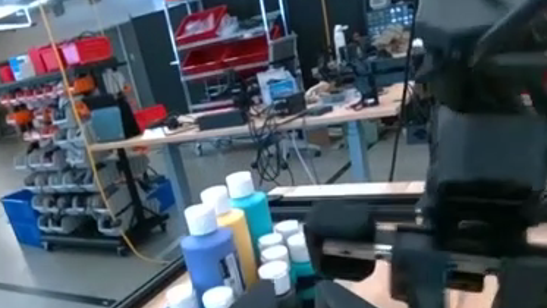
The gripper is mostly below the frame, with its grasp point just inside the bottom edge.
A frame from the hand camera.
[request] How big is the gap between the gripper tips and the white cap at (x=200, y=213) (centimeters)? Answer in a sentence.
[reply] The white cap at (x=200, y=213) is located 32.9 cm from the end effector's fingertips.
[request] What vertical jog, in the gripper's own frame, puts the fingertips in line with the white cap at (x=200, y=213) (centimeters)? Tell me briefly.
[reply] The gripper should go 8.4 cm down.
